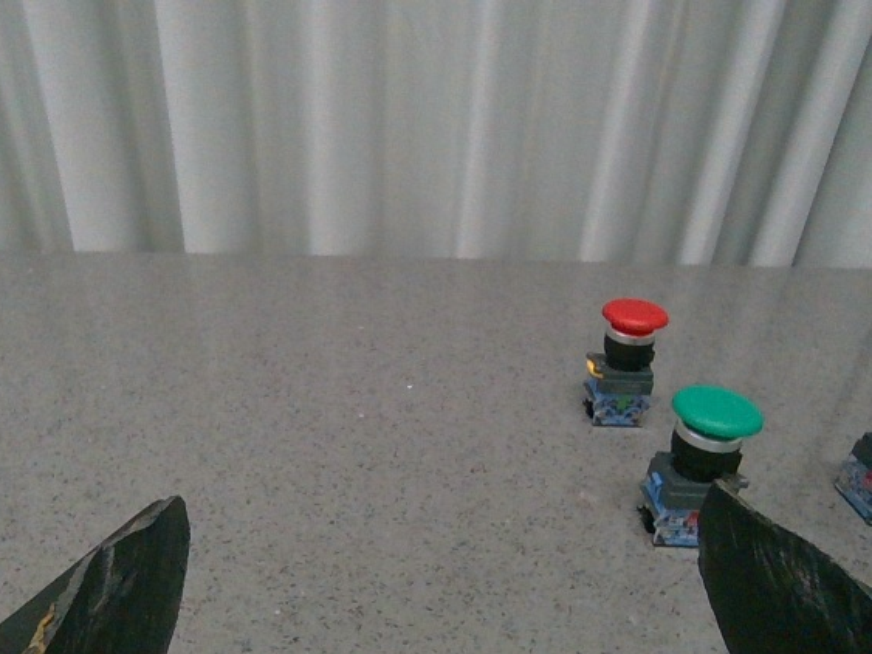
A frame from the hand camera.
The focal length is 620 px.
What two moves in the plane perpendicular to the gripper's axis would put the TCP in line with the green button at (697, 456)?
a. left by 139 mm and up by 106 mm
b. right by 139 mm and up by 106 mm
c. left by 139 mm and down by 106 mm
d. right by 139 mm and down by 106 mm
d. right by 139 mm and down by 106 mm
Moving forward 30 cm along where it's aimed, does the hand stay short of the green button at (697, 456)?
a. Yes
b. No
b. No
